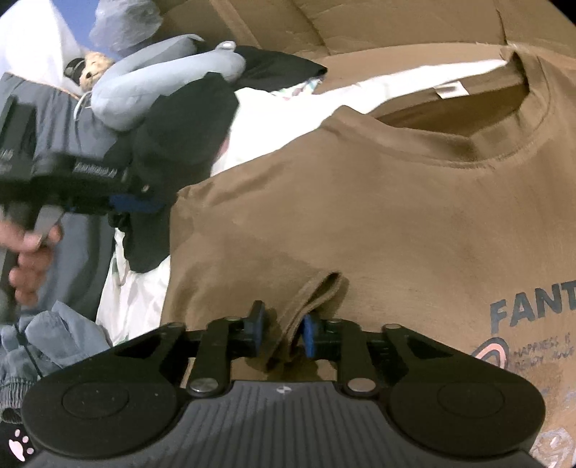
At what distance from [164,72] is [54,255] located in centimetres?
37.4

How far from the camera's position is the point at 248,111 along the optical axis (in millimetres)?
280

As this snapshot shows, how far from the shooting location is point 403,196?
156mm

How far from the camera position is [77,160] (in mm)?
141

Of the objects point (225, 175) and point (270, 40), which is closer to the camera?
point (225, 175)

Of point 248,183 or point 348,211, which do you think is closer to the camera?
point 348,211

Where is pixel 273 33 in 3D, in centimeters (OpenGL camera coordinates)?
(-2.0, 39.0, -38.2)

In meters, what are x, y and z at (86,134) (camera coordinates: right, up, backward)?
(-0.352, 0.197, -0.350)

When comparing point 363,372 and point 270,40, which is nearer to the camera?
point 363,372

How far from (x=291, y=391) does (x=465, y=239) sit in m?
0.122

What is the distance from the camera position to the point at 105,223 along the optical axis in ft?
1.322

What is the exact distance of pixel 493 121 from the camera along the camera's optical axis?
0.413 ft

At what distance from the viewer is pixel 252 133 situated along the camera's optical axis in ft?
0.895

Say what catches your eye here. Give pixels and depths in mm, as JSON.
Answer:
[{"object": "brown tee", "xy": [378, 215], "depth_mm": 161}, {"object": "white sheet", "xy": [273, 118], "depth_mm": 279}]

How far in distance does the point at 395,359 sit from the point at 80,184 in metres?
0.215

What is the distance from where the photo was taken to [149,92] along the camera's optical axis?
11.20 inches

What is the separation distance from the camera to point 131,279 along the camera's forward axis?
0.342 m

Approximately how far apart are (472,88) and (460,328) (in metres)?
0.186
